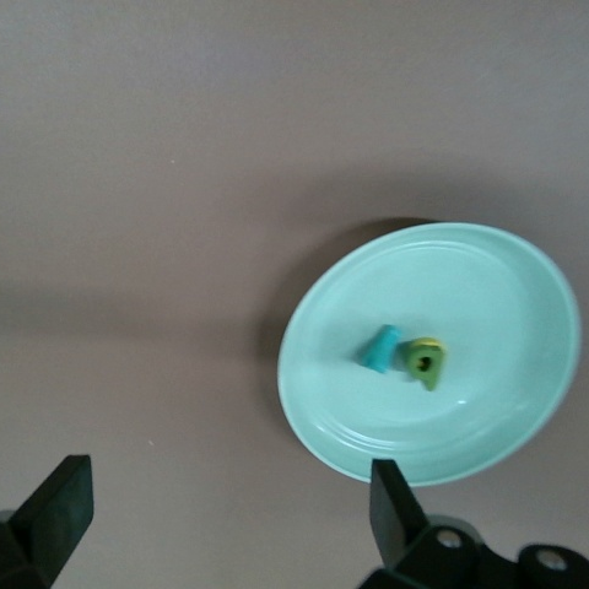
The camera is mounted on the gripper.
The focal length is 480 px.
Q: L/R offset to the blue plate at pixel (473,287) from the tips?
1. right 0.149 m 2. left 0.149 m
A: 1
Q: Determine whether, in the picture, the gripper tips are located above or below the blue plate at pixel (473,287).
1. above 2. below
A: 2
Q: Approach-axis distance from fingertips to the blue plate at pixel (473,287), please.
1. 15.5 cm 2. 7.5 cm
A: 1
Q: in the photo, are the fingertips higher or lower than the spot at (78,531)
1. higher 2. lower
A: 1
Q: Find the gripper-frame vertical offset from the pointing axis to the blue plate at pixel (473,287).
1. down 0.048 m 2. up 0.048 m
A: 2
